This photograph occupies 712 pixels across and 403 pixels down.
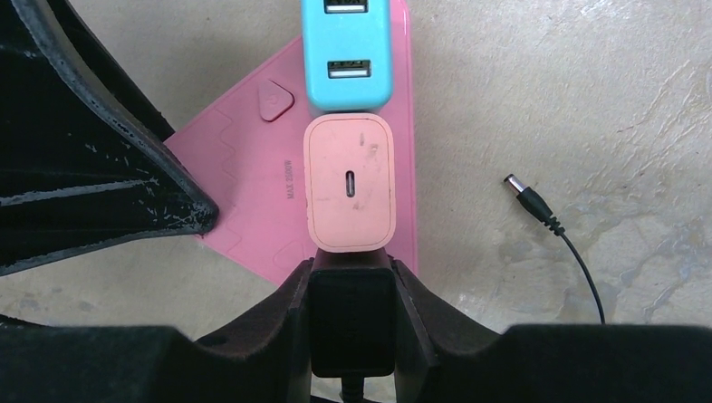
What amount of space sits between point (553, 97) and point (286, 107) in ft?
0.40

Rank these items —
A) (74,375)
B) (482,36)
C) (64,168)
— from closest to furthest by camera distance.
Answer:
1. (74,375)
2. (64,168)
3. (482,36)

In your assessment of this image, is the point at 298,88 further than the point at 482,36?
No

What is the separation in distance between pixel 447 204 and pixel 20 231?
16.2 centimetres

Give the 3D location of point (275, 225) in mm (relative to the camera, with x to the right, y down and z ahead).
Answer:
(-33, 10, 161)

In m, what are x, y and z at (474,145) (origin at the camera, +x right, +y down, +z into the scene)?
(0.056, -0.027, 0.187)

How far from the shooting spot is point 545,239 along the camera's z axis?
0.619ft

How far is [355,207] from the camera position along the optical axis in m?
0.12

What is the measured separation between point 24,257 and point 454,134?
0.551 feet

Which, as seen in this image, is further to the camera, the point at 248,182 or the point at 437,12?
the point at 437,12

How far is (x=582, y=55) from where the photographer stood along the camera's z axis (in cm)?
17.6

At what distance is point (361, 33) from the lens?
11.1 cm

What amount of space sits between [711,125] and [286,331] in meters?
0.20

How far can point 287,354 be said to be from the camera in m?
0.09

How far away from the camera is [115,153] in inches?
4.52

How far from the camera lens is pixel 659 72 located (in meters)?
0.17

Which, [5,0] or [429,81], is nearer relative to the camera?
[5,0]

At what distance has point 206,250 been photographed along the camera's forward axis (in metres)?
0.21

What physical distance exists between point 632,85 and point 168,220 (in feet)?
0.67

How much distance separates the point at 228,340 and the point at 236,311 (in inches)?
5.89

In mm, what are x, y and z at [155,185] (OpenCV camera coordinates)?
(-66, -5, 129)

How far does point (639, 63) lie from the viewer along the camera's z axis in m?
0.17

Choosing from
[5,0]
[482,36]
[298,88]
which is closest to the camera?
[5,0]
